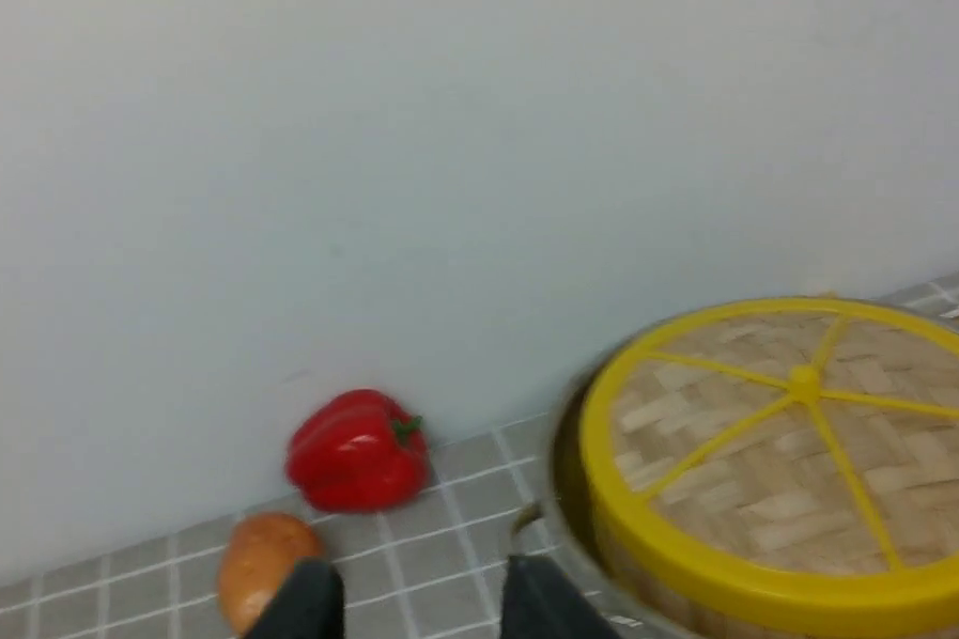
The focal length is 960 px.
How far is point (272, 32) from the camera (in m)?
0.493
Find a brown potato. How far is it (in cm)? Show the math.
Pixel: (275, 540)
Opposite edges: (219, 600), (298, 520)
Apparent size = √((298 − 219)² + (600 − 520)²) = 112 px
Physical size ≈ 6.5 cm
Depth = focal length × physical size / apparent size = 960 × 6.5 / 112 = 55.7 cm
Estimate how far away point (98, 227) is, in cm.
52.7
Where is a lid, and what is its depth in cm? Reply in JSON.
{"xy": [826, 452], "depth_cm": 47.3}
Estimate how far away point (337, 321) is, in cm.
59.7
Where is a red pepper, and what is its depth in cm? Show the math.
Pixel: (356, 449)
Opposite edges: (288, 454), (425, 447)
Apparent size = √((425 − 288)² + (454 − 447)²) = 137 px
Physical size ≈ 8.8 cm
Depth = focal length × physical size / apparent size = 960 × 8.8 / 137 = 61.7 cm
